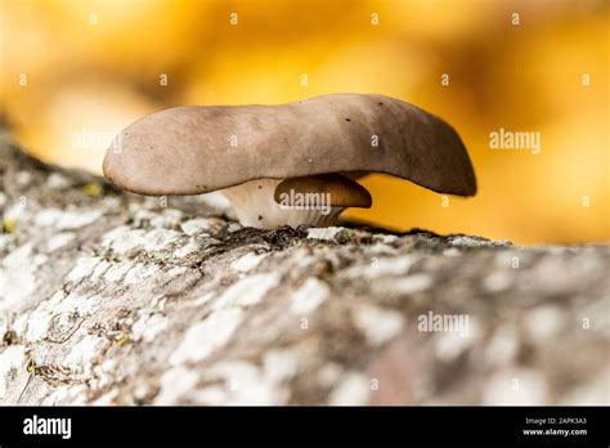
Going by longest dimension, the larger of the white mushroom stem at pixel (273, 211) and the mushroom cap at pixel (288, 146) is the mushroom cap.
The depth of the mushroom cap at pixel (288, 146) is 270 mm.
